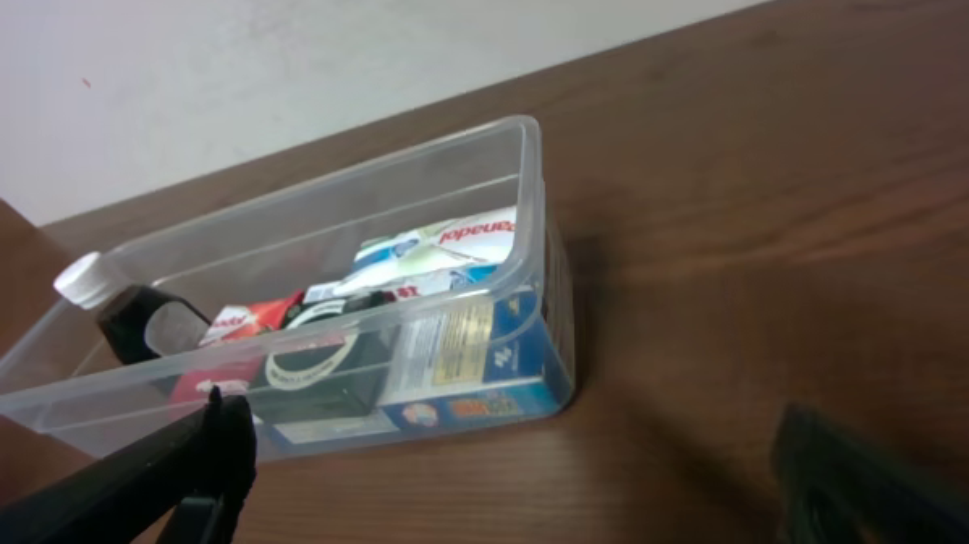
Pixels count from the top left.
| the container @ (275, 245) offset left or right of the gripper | Left: 0.163 m. |
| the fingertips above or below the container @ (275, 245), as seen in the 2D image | Below. |
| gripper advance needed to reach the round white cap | 0.198 m. |
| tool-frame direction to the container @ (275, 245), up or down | Down. |
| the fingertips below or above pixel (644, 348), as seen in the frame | Below. |
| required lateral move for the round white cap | Left. |
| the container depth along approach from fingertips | 0.251 m. |
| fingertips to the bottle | 0.330 m. |
